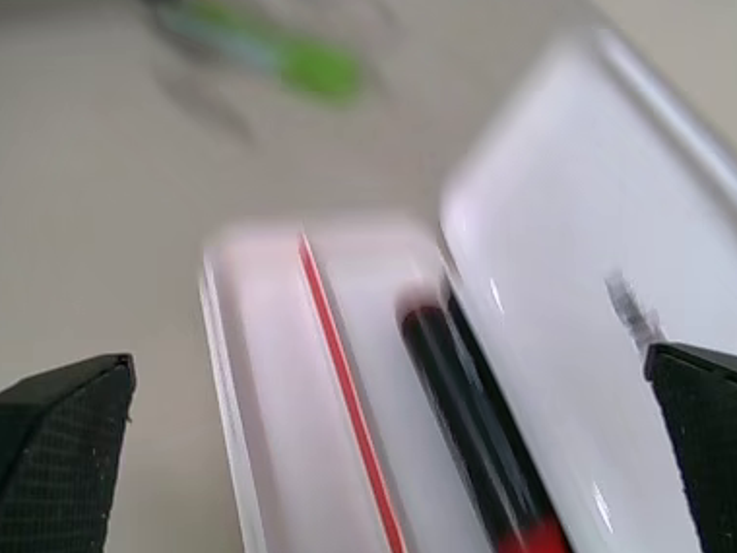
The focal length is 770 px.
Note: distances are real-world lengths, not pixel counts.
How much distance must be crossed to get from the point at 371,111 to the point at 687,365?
28.6 cm

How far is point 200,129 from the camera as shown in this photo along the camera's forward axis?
0.337 metres

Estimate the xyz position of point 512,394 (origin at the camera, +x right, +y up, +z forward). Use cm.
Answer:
(4.6, -3.8, 24.7)

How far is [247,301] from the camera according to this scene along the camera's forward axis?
272 mm

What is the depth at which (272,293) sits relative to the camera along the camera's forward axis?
277 millimetres

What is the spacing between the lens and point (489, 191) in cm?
27.9

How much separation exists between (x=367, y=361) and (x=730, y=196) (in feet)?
0.397

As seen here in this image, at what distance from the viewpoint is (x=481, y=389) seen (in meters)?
0.237

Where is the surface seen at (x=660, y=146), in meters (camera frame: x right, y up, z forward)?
(0.086, 0.038, 0.231)

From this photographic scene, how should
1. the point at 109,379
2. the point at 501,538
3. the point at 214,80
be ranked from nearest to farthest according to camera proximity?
the point at 109,379 < the point at 501,538 < the point at 214,80

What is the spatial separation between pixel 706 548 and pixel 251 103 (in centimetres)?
30.2

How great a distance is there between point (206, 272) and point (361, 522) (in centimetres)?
10.8

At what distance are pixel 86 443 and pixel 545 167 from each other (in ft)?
0.689

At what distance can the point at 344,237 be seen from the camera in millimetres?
298

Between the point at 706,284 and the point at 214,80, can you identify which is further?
the point at 214,80

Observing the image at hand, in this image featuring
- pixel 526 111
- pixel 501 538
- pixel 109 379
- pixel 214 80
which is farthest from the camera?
pixel 214 80

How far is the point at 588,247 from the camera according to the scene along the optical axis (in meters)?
0.244

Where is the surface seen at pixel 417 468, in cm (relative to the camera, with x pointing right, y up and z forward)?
(1.5, -5.9, 23.5)

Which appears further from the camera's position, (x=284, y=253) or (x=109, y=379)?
(x=284, y=253)

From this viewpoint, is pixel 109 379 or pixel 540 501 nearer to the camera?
pixel 109 379

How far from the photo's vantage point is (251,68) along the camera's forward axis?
0.372m

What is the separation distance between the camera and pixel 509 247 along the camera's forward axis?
26.8 centimetres
